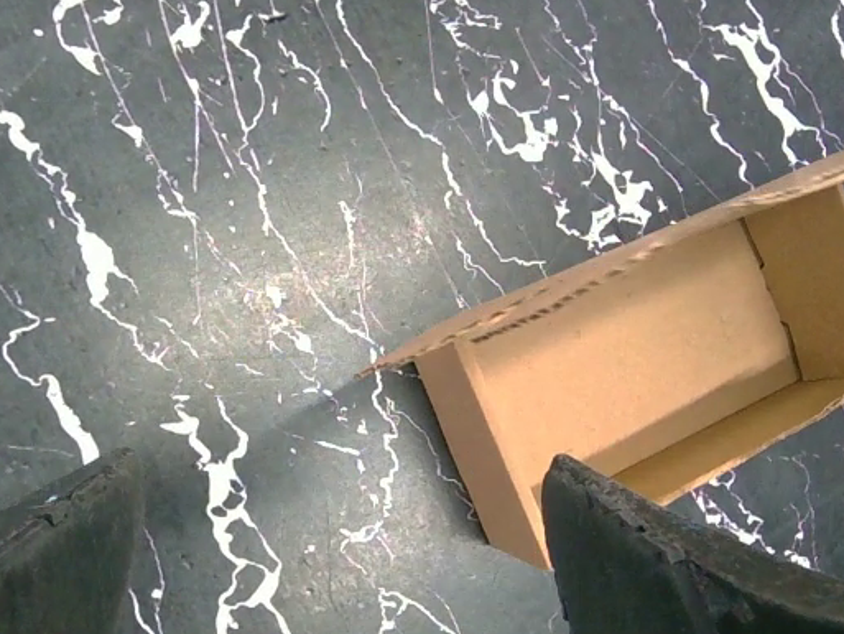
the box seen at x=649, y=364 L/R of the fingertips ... Right.
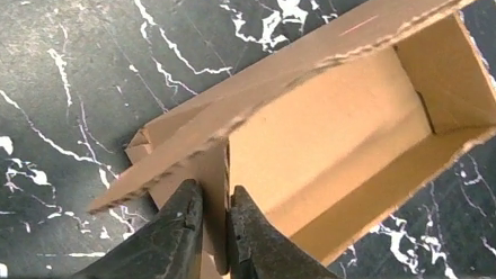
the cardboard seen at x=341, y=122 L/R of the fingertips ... Right.
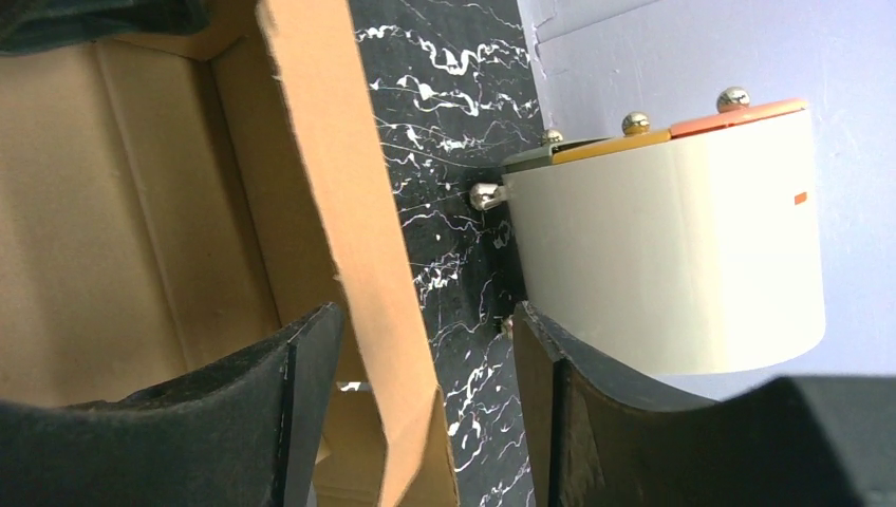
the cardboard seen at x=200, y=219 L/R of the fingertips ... Left.
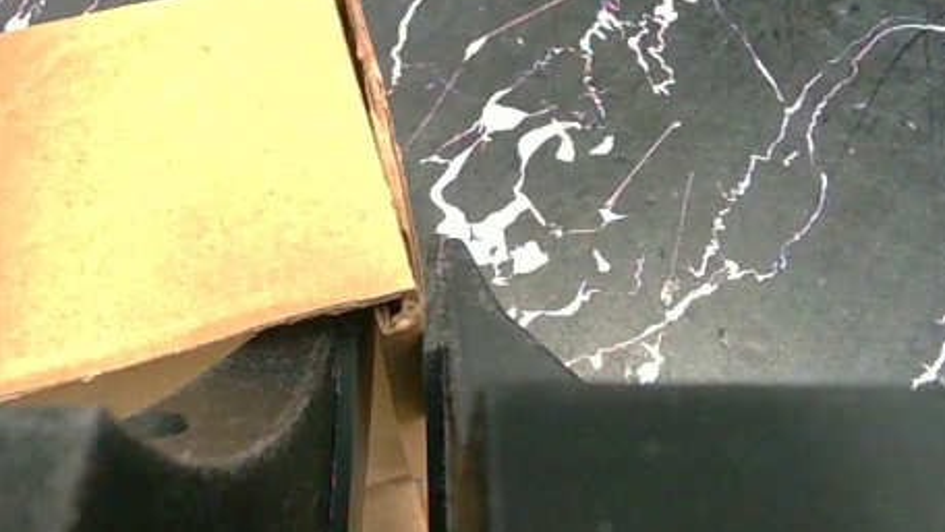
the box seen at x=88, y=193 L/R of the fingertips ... Left.
